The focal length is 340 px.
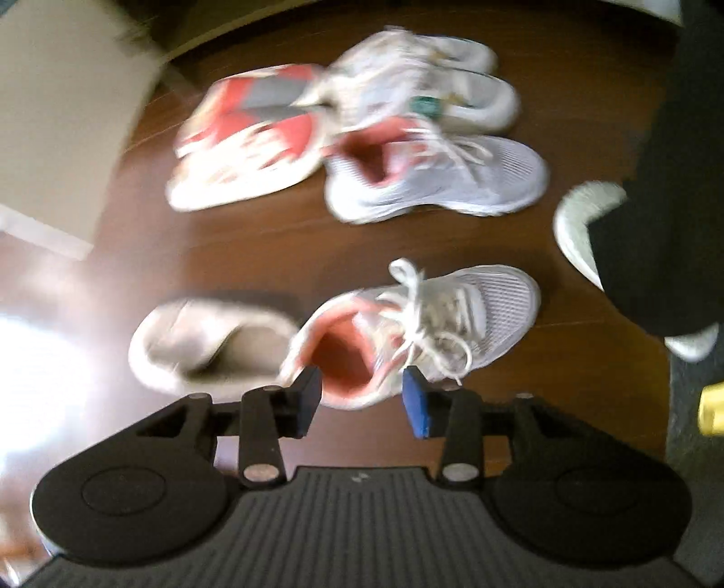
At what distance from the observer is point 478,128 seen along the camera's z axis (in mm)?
365

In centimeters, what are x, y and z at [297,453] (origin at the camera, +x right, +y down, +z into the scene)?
(-8.2, 18.8, 36.5)

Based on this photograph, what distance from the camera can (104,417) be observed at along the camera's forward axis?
452mm

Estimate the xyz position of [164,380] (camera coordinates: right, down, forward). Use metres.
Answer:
(-0.242, 0.101, 0.342)

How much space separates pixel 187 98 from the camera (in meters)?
0.568

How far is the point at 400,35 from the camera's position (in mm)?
371

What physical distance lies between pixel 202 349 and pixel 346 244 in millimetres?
217

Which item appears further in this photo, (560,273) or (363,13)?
(363,13)

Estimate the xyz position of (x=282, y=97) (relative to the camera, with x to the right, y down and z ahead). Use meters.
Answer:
(-0.121, -0.285, 0.415)

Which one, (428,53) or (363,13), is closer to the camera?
(428,53)

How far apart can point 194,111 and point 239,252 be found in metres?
0.384

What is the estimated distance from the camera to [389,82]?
1.226ft

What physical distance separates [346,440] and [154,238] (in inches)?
17.91

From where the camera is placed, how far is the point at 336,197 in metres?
0.384

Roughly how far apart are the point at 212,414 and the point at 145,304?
1.640ft

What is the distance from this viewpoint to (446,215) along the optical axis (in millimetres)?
390

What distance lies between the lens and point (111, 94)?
1.154 ft

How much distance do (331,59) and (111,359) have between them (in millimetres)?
666

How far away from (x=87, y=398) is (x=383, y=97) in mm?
738

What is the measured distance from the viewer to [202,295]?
44.4cm
